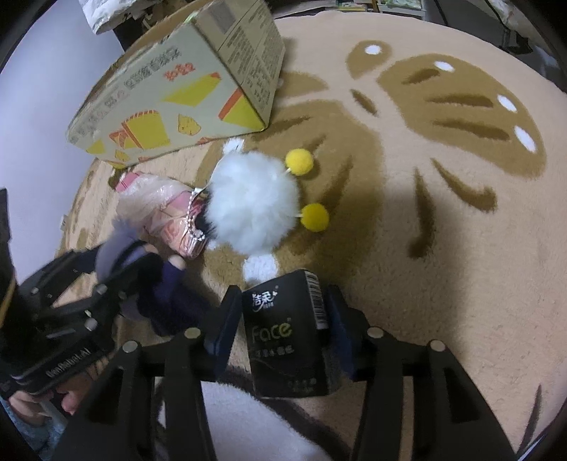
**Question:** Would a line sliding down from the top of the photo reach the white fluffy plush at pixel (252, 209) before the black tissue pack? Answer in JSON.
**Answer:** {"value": "yes"}

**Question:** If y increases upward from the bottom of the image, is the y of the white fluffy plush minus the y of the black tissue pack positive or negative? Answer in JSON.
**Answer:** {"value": "positive"}

